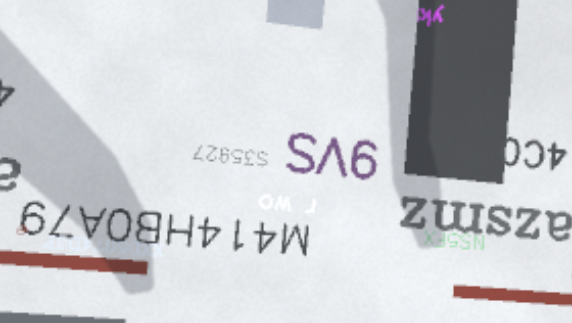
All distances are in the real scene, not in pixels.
how far the spot at pixel (x=137, y=50) from the spot at pixel (x=284, y=148) The distance is about 4.2 cm.
Tell me the distance from the camera to the spot at pixel (x=199, y=113). I'd estimate 17.8 cm.
What distance is the spot at pixel (x=137, y=50) from the camera at? Depth: 17.8 cm.
Estimate the distance from the camera to the spot at pixel (x=99, y=119). Somewhere near 17.6 cm.
Along the viewing direction, how far away is the spot at pixel (x=195, y=207)? That's 17.6 cm.
please estimate depth for the spot at pixel (x=362, y=58) Roughly 18.2 cm from the viewpoint.
Need depth of the spot at pixel (x=284, y=148) from the camera. Roughly 17.9 cm from the viewpoint.
